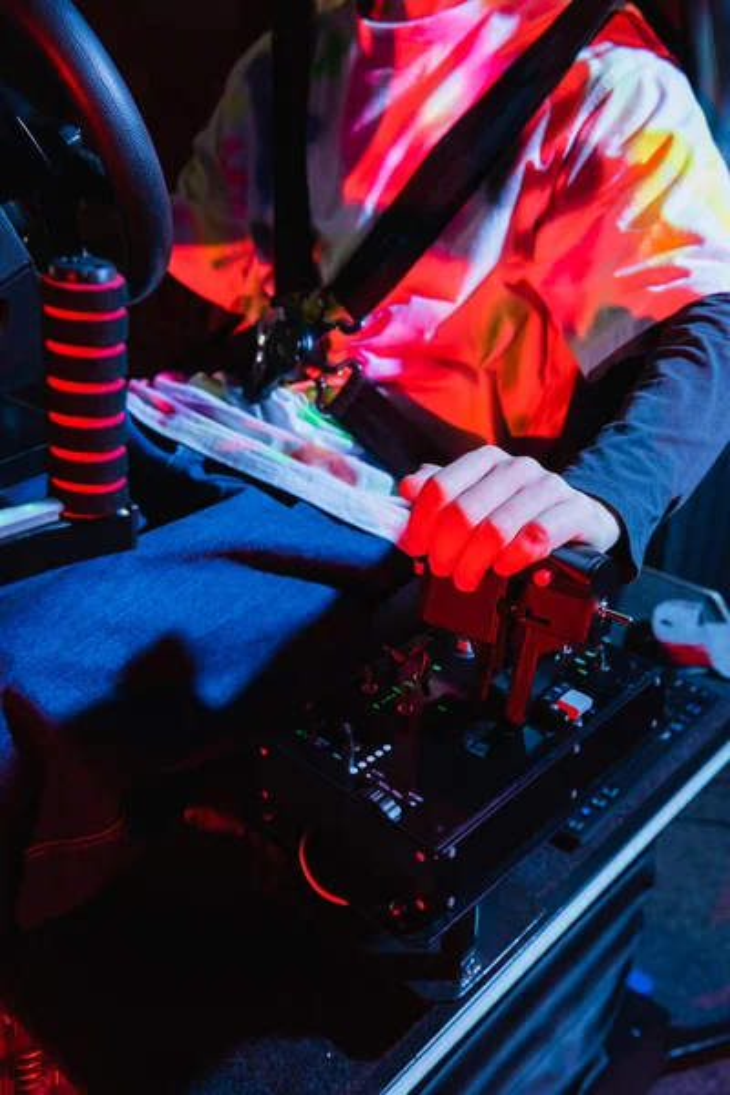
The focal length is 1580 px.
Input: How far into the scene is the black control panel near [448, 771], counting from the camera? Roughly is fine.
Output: 789 mm or so.
